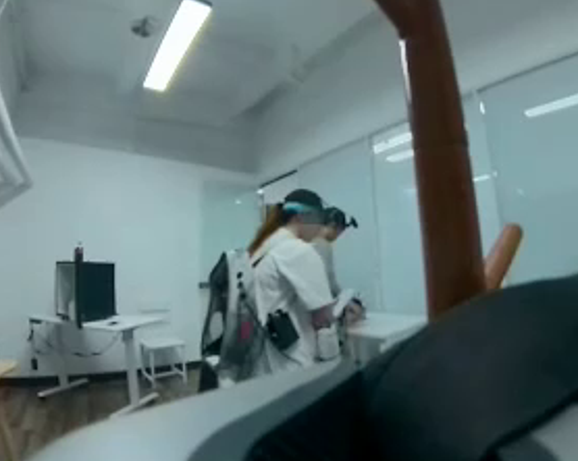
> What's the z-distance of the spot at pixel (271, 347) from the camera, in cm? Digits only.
116.1
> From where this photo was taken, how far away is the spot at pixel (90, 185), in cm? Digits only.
344.2
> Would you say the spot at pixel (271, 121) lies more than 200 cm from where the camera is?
Yes
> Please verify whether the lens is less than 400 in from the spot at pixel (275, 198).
Yes
